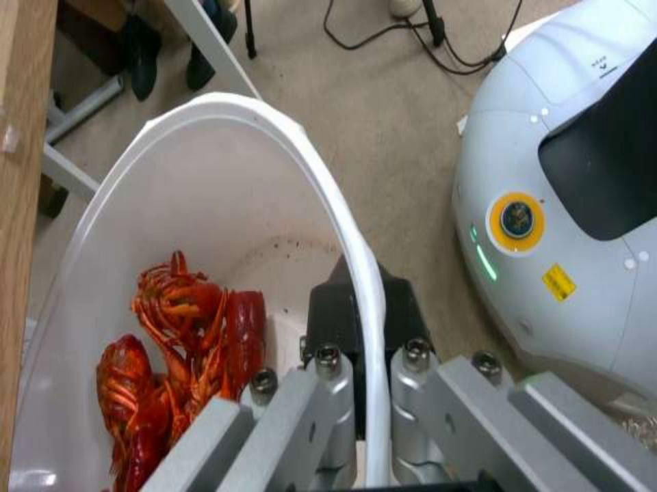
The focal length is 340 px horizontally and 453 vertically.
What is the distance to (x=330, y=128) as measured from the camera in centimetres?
110.7

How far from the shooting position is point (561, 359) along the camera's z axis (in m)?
0.56

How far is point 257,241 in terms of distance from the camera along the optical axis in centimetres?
24.4

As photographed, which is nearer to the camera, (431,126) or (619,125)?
(619,125)

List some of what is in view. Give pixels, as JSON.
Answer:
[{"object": "shrimp", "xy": [177, 328]}]

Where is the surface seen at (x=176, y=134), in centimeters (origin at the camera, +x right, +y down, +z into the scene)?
(-9.6, -5.2, 20.8)

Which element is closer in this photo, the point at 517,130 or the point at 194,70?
the point at 517,130

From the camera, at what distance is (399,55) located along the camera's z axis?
3.630 feet

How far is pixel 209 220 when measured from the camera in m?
0.25

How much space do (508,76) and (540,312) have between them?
362 millimetres

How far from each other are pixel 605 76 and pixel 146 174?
0.75 meters

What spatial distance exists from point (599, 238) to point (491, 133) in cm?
22.8

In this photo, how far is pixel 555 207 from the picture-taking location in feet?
1.85

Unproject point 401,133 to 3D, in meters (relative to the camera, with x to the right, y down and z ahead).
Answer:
(0.221, -0.258, 1.015)

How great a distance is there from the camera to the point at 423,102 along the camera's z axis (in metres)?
1.02

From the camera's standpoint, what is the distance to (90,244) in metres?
0.23

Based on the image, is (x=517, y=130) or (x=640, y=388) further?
(x=517, y=130)

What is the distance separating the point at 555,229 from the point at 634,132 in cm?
15.6
